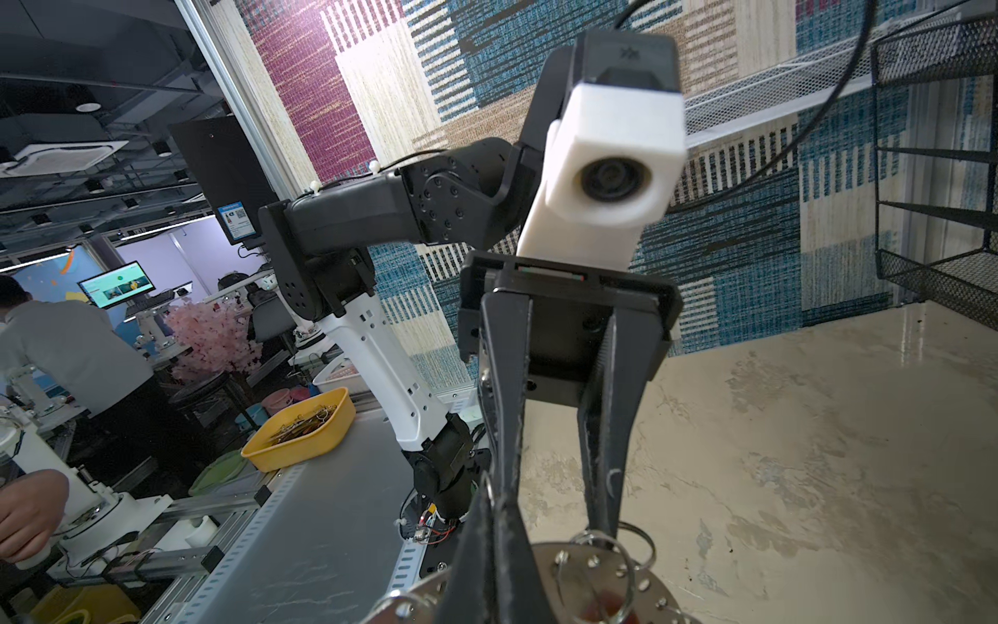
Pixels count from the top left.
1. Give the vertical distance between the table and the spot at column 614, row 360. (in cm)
roughly 33.8cm
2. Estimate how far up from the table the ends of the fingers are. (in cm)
roughly 34.6cm
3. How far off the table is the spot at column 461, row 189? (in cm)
roughly 41.1cm
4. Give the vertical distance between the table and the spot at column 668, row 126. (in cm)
roughly 41.3cm
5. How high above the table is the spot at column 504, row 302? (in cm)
roughly 36.9cm
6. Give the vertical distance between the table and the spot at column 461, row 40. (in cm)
roughly 59.0cm
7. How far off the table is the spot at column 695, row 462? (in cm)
roughly 0.0cm
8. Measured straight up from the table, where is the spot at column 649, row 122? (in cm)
roughly 41.6cm
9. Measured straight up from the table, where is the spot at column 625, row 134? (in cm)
roughly 41.5cm
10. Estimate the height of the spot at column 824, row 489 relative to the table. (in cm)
roughly 0.0cm
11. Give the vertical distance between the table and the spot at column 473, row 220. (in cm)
roughly 39.0cm
